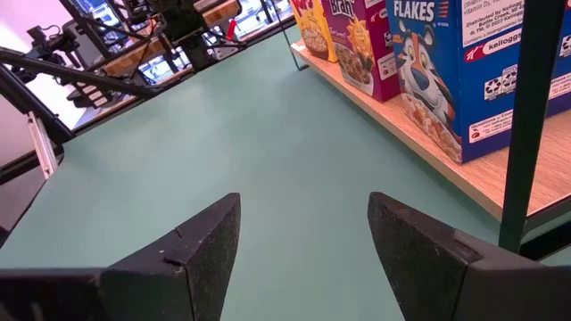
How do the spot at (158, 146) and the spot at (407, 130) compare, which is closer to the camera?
spot at (407, 130)
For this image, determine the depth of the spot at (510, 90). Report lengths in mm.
156
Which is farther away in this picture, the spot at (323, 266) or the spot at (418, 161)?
spot at (418, 161)
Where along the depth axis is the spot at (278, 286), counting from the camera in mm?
221
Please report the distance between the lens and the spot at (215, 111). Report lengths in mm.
518
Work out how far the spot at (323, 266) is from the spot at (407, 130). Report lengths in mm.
123
